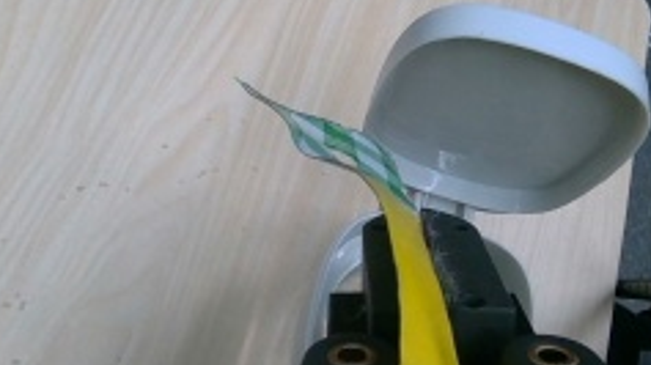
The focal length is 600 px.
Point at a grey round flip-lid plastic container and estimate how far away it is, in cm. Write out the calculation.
Location: (509, 111)
Edges: (379, 75), (635, 149)
Span in the image = √((635 - 379)² + (149 - 75)²) = 266 px
Physical span ≈ 7.4 cm
Depth = focal length × physical span / span in the image = 600 × 7.4 / 266 = 16.7 cm
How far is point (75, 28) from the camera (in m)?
0.320
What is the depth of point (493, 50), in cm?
15.1
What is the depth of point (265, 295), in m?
0.290
